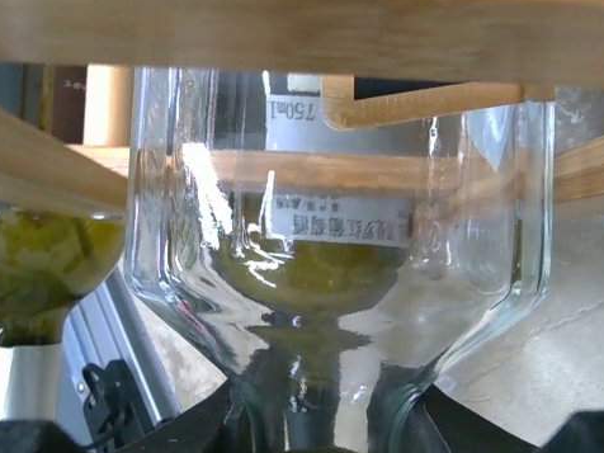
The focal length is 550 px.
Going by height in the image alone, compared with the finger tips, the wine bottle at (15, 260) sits higher.
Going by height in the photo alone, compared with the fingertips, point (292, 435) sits lower.
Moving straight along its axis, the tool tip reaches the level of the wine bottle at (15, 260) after 1.7 in.
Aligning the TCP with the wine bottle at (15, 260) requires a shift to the left.
